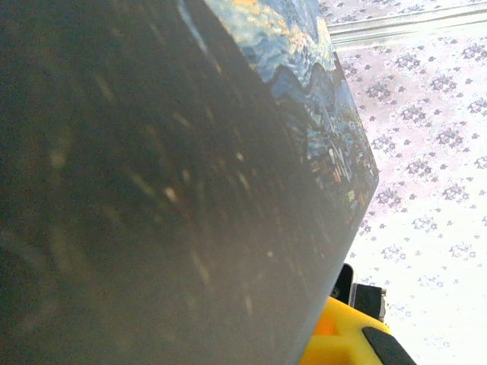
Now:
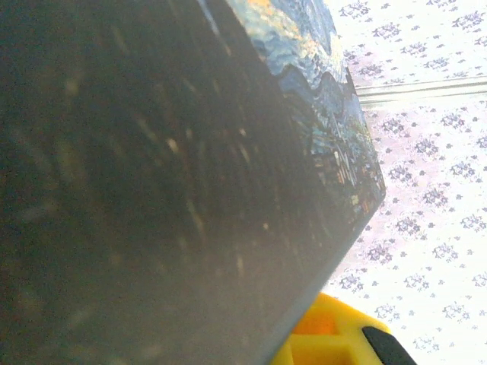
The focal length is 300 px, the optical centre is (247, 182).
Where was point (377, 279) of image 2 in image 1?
[385, 222]
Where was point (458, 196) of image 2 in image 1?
[474, 135]
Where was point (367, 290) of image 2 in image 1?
[374, 232]
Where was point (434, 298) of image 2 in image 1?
[441, 238]
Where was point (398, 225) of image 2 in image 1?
[408, 167]
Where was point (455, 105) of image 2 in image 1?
[480, 33]
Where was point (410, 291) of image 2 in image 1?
[418, 233]
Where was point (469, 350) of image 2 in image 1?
[472, 286]
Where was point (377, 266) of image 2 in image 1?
[385, 209]
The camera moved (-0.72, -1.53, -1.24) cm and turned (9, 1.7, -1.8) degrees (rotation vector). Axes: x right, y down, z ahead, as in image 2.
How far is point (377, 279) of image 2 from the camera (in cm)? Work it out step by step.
Same point in image 1: (385, 222)
Lens distortion: small
With the camera's turn undone = (385, 222) rotated by (-9, -1.7, 1.8) degrees = (377, 275)
Shift in y = 275 - 279 = -4 px, too small to triangulate
Depth by eye ≈ 62.6 cm
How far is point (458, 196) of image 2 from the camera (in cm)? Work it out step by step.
Same point in image 1: (474, 135)
Lens distortion: small
With the camera's turn undone = (474, 135) rotated by (-9, -1.7, 1.8) degrees = (459, 190)
Shift in y = 190 - 196 = -6 px, too small to triangulate
Depth by eye ≈ 64.1 cm
